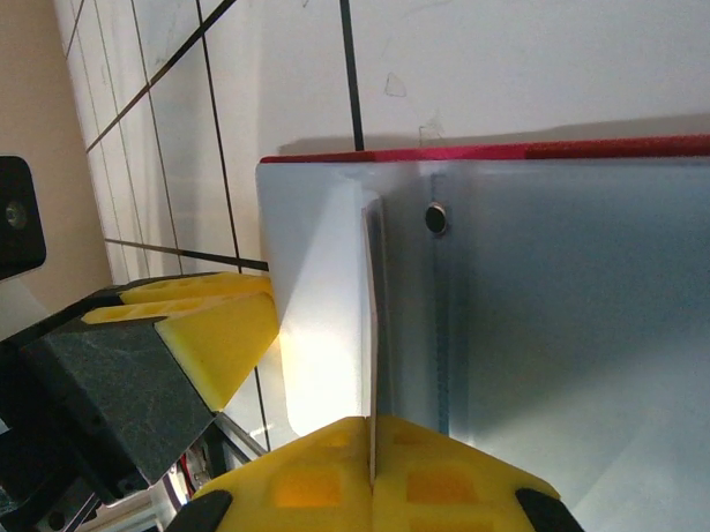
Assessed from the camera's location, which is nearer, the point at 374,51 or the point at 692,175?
the point at 692,175

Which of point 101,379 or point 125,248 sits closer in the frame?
point 101,379

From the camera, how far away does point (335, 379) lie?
13.9 cm

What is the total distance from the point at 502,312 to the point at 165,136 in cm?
23.6

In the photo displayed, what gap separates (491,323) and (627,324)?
2.7 cm

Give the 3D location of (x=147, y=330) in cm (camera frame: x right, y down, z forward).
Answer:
(-6.3, 2.0, 13.7)

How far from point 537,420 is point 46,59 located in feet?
2.194

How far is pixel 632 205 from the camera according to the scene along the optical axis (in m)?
0.068

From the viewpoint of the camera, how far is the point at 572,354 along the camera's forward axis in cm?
8.0

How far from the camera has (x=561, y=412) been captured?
0.084 m

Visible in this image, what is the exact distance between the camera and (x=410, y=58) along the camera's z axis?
0.336ft

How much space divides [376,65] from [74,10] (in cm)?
43.3

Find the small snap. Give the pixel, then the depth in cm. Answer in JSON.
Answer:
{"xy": [435, 218], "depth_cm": 9.8}

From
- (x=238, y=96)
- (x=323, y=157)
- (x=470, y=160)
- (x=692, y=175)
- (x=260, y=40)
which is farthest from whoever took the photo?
(x=238, y=96)

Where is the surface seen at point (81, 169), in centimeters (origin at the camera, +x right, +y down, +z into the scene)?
(-34.4, -12.2, 57.3)

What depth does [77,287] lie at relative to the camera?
583mm

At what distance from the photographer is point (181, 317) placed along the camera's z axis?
14.0 centimetres

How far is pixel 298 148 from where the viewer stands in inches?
5.86
